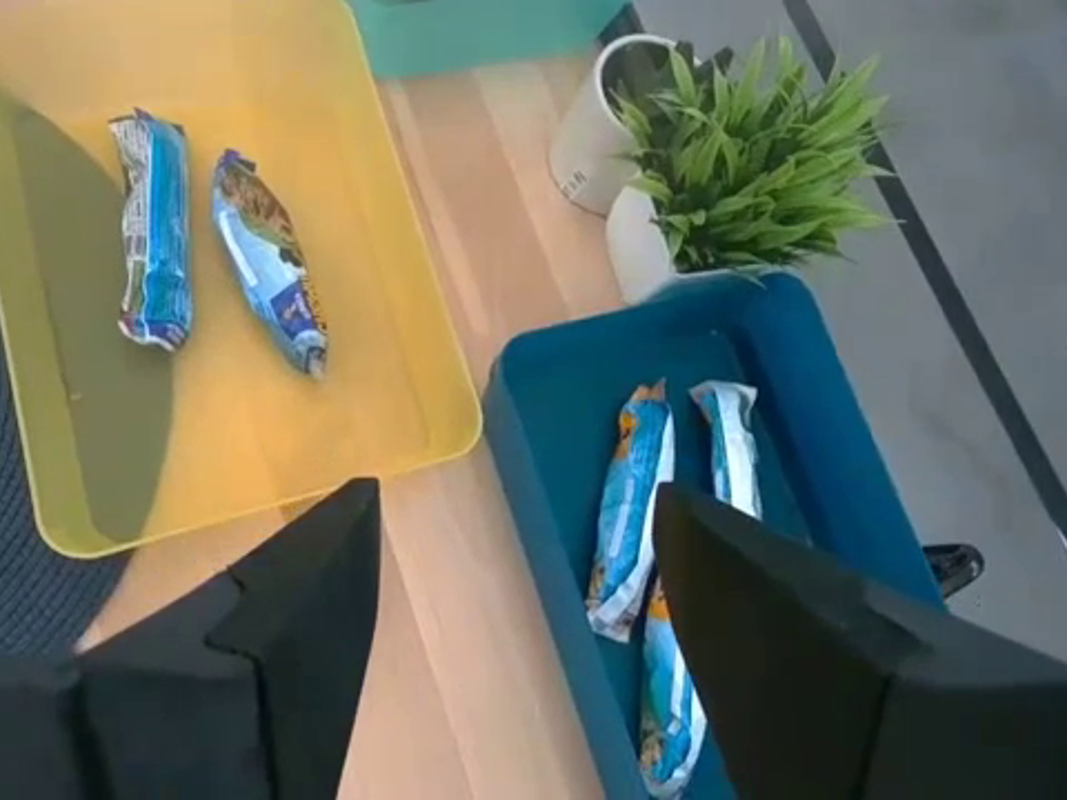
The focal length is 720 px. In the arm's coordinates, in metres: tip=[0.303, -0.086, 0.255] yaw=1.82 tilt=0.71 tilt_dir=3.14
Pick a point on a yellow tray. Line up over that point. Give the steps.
Yellow tray: at (181, 441)
Going straight down, the gripper lands at: (357, 602)
Offset right in the image ≈ -0.092 m
Offset up in the image ≈ 0.076 m
Image right, in the arm's axes = (cos(yaw), sin(yaw)) = (cos(1.82), sin(1.82)) = (-0.247, 0.969)
Image up, in the arm's axes = (-sin(yaw), cos(yaw)) = (-0.969, -0.247)
Move = offset right · image right + offset up · image up = -0.092 · (-0.247, 0.969) + 0.076 · (-0.969, -0.247) = (-0.051, -0.108) m
Goal = tip + move = (0.303, -0.086) + (-0.051, -0.108) = (0.252, -0.194) m
Length of the move = √((-0.051)² + (-0.108)²) = 0.119 m
Lined up before the move (within 0.02 m)? 0.119 ≥ 0.02, so no
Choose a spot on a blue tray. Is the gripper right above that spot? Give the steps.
Blue tray: at (728, 330)
Going straight down, the gripper lands at: (357, 602)
Offset right in the image ≈ 0.213 m
Offset up in the image ≈ 0.160 m
Image right, in the arm's axes = (cos(yaw), sin(yaw)) = (cos(1.82), sin(1.82)) = (-0.247, 0.969)
Image up, in the arm's axes = (-sin(yaw), cos(yaw)) = (-0.969, -0.247)
Move = offset right · image right + offset up · image up = 0.213 · (-0.247, 0.969) + 0.160 · (-0.969, -0.247) = (-0.208, 0.167) m
Goal = tip + move = (0.303, -0.086) + (-0.208, 0.167) = (0.095, 0.081) m
Length of the move = √((-0.208)² + 0.167²) = 0.267 m
Lined up (within 0.02 m)? 0.267 ≥ 0.02, so no
